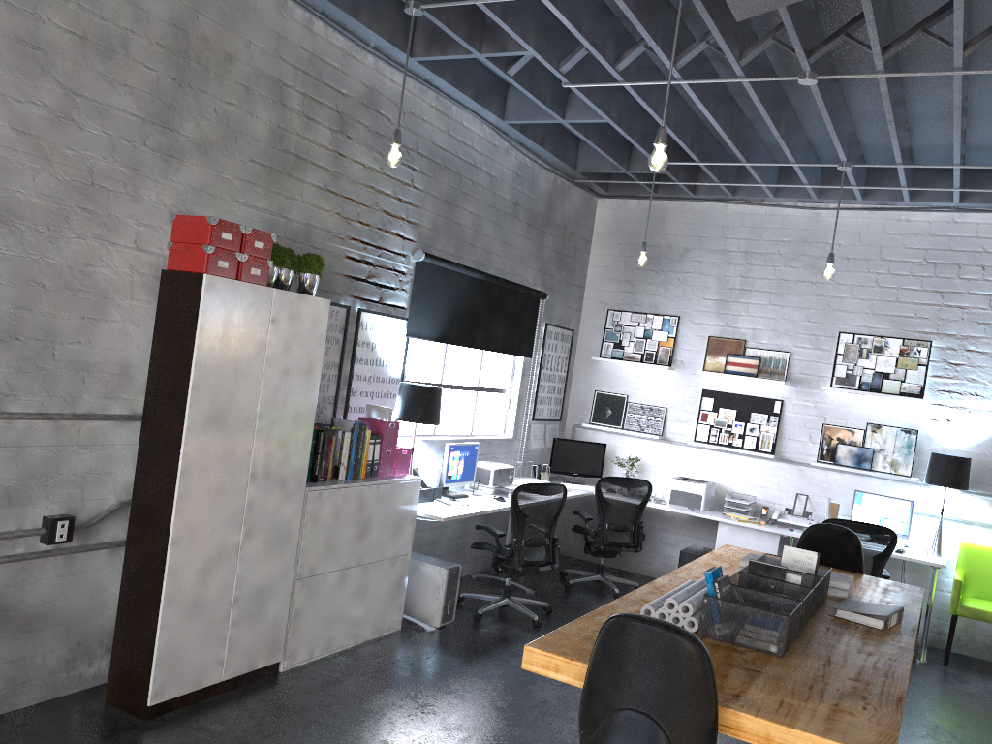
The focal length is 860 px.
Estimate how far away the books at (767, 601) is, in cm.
354.9
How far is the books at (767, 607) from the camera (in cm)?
354.8
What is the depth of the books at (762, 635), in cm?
325.0
